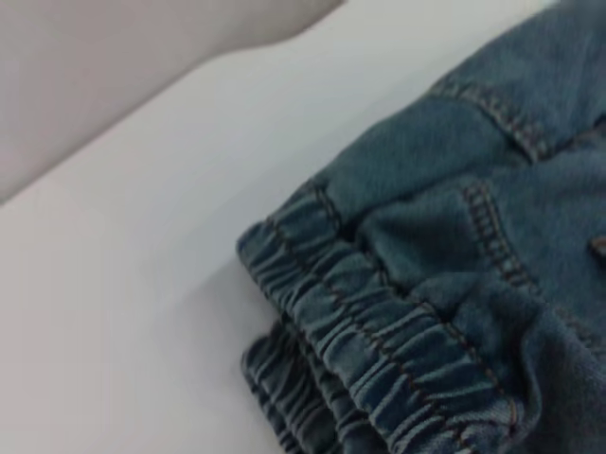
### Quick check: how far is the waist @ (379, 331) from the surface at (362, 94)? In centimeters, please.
13.9 cm

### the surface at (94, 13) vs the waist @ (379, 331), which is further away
The surface at (94, 13)

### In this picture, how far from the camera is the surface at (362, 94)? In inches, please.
11.9 in

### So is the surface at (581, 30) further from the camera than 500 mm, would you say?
Nope

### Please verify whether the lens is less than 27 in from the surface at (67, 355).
Yep

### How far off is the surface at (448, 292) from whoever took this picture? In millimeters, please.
224 mm

